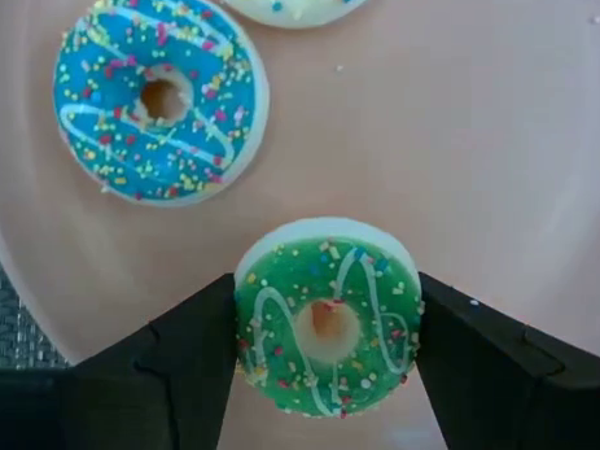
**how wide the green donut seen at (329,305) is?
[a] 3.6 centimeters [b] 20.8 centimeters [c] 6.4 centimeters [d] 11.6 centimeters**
[a]

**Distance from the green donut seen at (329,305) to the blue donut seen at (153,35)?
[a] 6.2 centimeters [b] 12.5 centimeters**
[a]

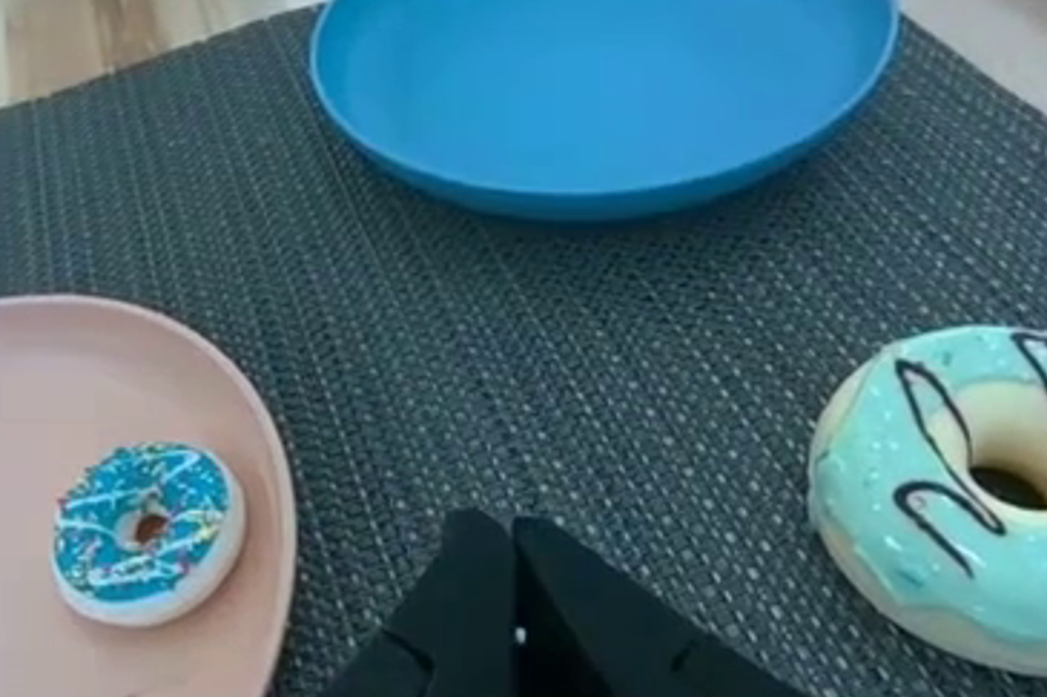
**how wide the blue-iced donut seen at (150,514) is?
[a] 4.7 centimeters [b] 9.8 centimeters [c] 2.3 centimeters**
[a]

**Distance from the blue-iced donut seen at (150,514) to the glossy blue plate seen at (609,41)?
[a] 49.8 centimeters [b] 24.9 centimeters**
[b]

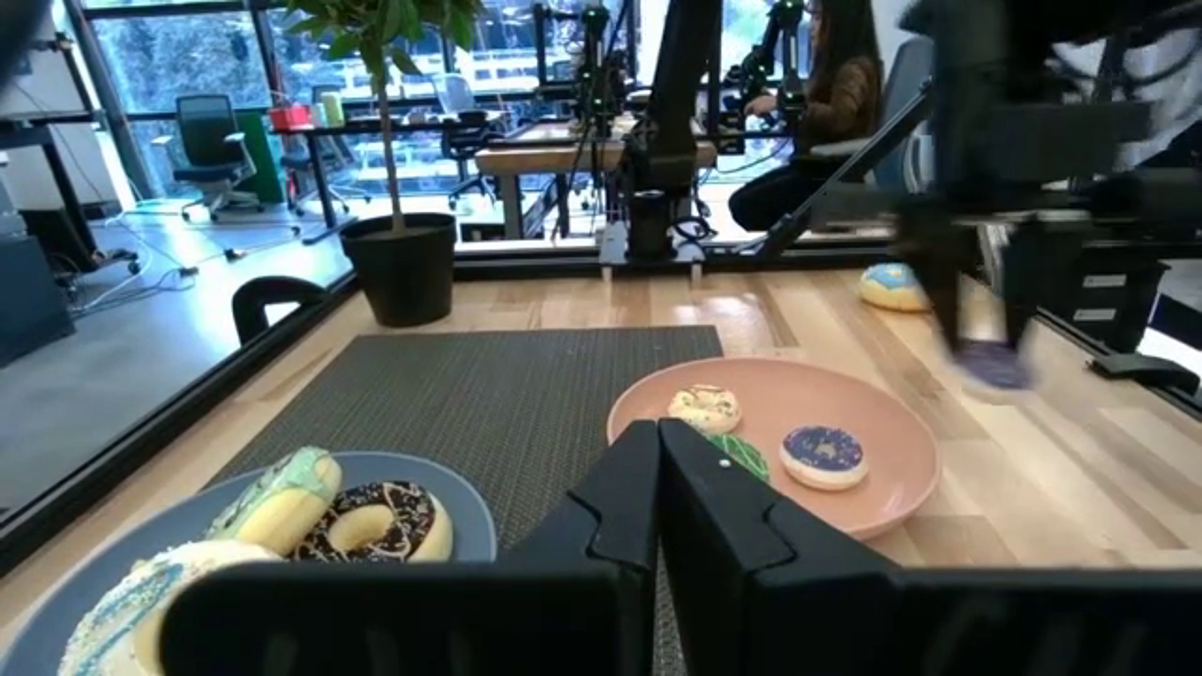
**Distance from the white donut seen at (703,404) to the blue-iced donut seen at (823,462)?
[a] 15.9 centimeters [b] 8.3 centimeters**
[b]

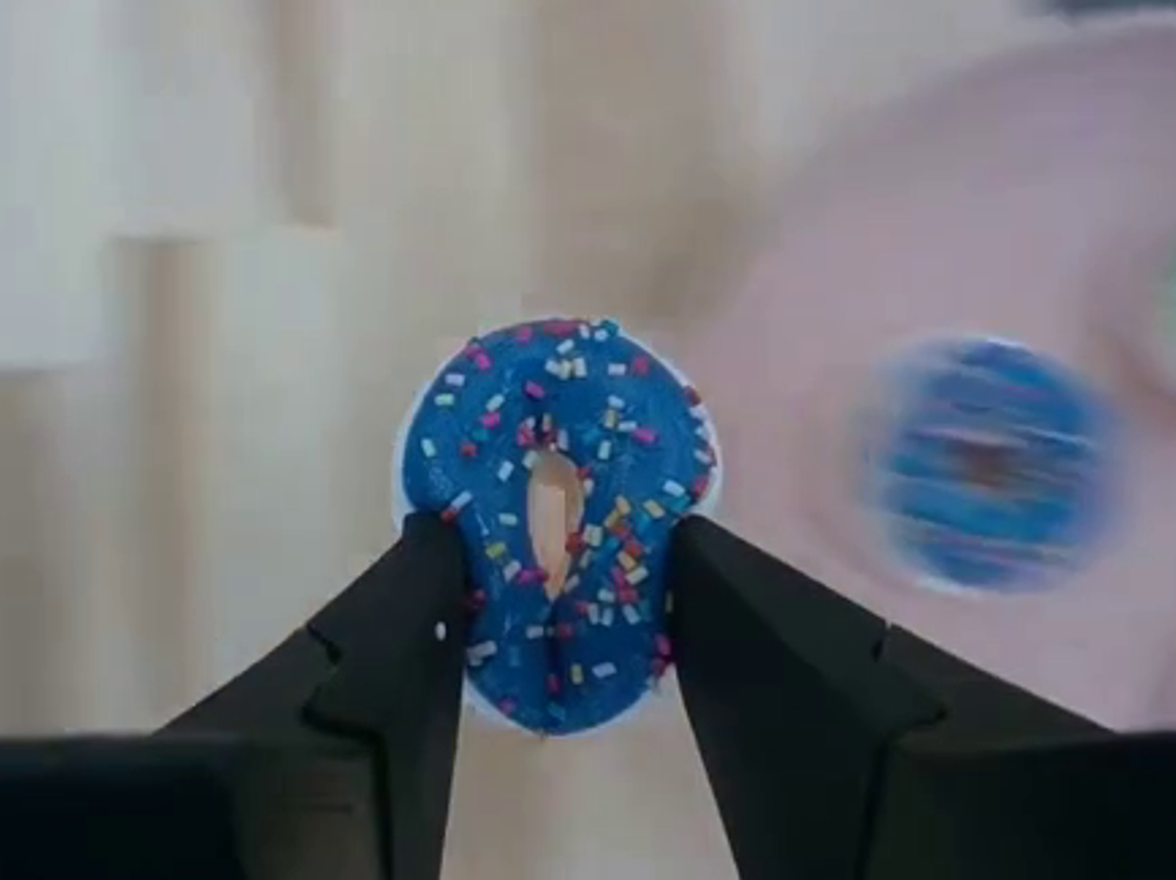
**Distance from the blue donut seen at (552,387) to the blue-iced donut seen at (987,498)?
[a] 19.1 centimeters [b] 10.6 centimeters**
[b]

